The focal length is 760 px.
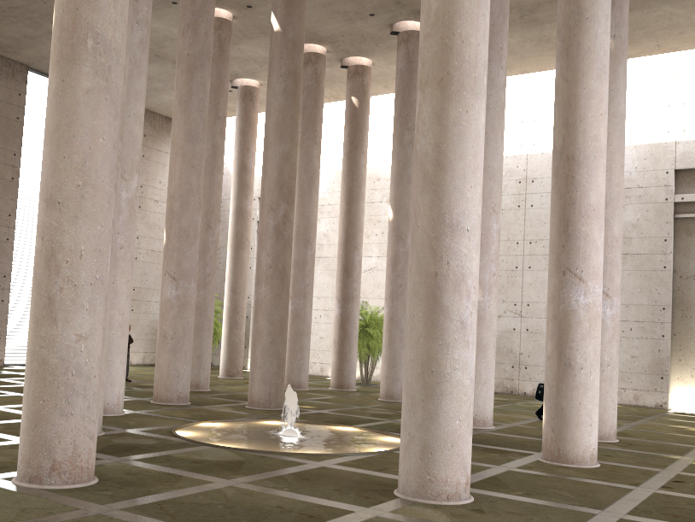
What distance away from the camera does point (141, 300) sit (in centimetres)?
3068

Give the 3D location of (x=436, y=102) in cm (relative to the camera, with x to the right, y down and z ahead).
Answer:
(99, -177, 856)

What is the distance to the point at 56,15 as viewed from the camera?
27.0 ft

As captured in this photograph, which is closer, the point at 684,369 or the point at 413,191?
the point at 413,191

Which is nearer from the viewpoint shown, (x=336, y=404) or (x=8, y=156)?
(x=336, y=404)

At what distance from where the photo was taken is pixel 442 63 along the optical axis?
8581 mm

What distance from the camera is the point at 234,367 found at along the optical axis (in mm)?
25902

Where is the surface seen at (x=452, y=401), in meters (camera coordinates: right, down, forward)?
(1.14, 1.53, 8.21)

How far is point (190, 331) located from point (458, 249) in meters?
9.71

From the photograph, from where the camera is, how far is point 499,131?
16.0m

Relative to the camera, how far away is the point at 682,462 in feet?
40.3

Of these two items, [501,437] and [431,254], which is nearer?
[431,254]

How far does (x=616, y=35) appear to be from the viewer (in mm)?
15107

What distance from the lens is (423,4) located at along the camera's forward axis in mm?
8916

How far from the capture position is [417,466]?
8.19m

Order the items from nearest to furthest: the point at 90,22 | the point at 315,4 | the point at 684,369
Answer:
1. the point at 90,22
2. the point at 315,4
3. the point at 684,369

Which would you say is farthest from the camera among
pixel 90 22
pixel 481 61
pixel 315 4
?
pixel 315 4

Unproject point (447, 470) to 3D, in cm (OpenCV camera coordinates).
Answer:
(108, 225, 813)

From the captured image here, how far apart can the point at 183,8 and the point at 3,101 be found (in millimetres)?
11483

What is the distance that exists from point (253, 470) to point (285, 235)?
8228 mm

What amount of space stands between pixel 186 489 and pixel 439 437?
109 inches

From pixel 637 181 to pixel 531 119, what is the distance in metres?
4.22

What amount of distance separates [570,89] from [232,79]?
56.7 ft
